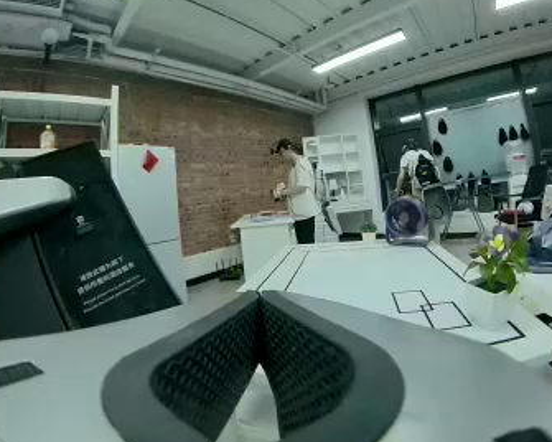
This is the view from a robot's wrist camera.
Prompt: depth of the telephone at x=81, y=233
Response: Estimated at 0.181 meters.

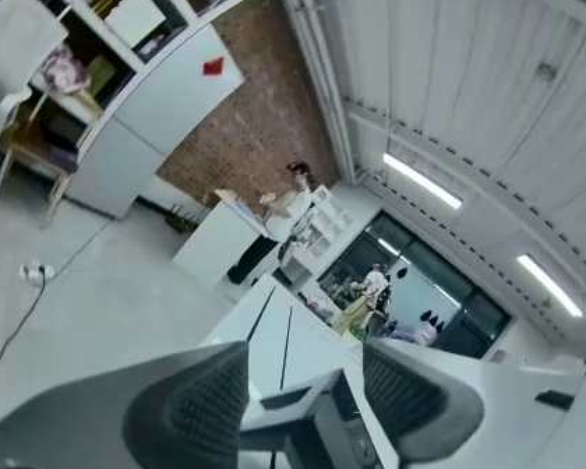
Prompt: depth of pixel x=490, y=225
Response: Estimated at 2.437 meters.

